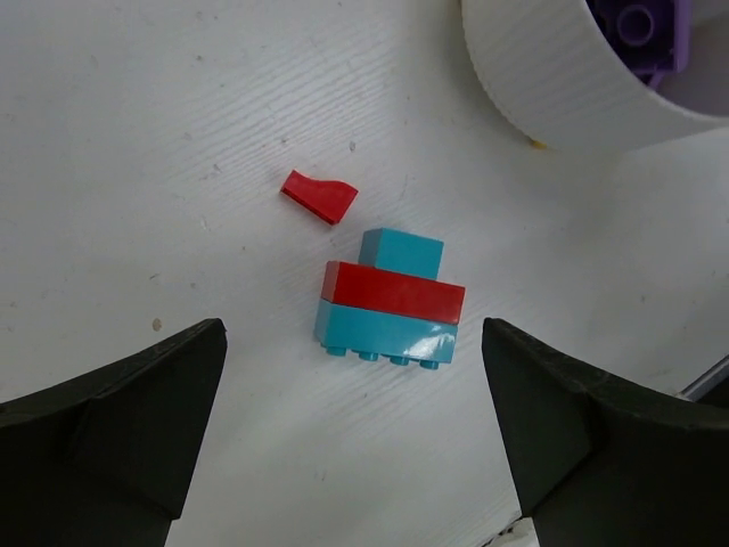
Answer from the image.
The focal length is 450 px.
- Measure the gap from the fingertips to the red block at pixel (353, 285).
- About 5 cm
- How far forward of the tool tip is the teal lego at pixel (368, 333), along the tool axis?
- About 3 cm
